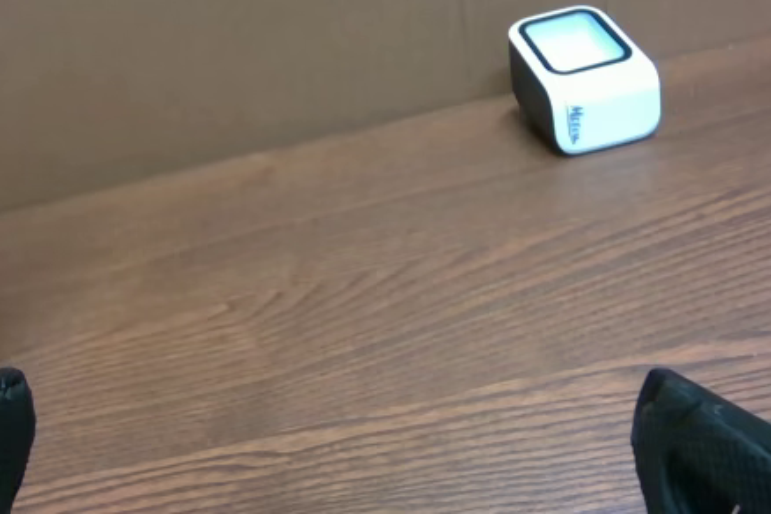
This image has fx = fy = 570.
How far does the arm still need to advance before the fingertips are even with the scanner?
A) 261 millimetres B) 377 millimetres C) 791 millimetres D) 546 millimetres
B
Does the end effector need a leftward or rightward shift to align with the scanner?
A) right B) left
A
